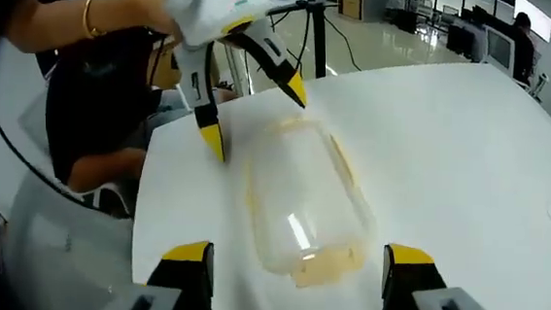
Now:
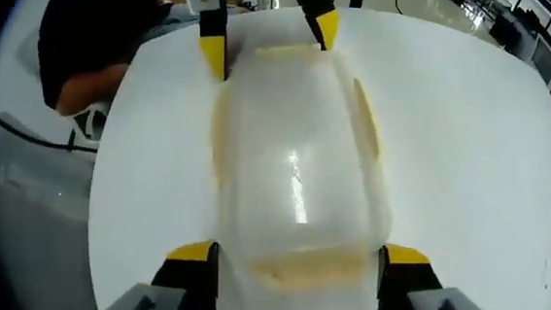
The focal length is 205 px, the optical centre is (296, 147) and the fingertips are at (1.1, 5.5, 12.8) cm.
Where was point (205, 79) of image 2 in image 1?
[210, 160]
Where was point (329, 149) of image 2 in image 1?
[321, 189]
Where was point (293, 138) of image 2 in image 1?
[294, 188]
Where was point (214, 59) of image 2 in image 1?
[213, 144]
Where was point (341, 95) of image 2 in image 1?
[323, 147]
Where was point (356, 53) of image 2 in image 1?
[328, 115]
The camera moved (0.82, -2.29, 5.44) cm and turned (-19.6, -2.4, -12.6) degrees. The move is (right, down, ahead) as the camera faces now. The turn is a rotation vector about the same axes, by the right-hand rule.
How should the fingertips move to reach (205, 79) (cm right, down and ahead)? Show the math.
Match in image 1: (210, 160)
Lens distortion: too large to triangulate
Estimated depth ≈ 18.0 cm
Right of the camera ≈ -8.9 cm
Down from the camera ≈ -6.7 cm
From the fingertips = (right, down, depth) - fingertips = (-8.9, -6.7, 18.0) - (1.1, 5.5, 12.8) = (-10.0, -12.2, 5.2) cm
Between the fingers? no
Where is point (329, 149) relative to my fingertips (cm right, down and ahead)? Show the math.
Match in image 1: (321, 189)
Lens distortion: too large to triangulate
Estimated depth ≈ 14.9 cm
Right of the camera = (x - centre x) * depth / focal length = (329 - 296) * 14.9 / 205 = 2.4 cm
Down from the camera = (y - centre y) * depth / focal length = (149 - 147) * 14.9 / 205 = 0.1 cm
From the fingertips = (right, down, depth) - fingertips = (2.4, 0.1, 14.9) - (1.1, 5.5, 12.8) = (1.3, -5.4, 2.1) cm
Between the fingers? no
